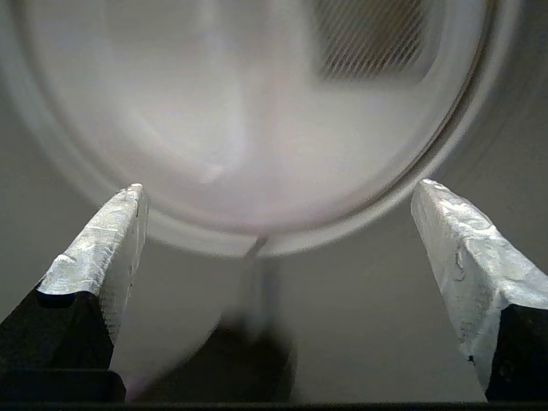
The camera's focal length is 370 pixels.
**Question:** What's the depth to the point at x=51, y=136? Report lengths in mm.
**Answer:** 538 mm

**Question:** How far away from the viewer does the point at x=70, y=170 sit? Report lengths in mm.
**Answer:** 550 mm

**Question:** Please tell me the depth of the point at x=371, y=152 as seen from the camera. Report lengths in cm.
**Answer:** 59 cm

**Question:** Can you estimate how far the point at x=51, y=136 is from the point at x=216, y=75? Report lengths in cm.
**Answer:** 27 cm

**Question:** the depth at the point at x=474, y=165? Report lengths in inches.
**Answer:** 22 in

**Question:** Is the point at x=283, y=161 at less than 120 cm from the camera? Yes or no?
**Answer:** yes

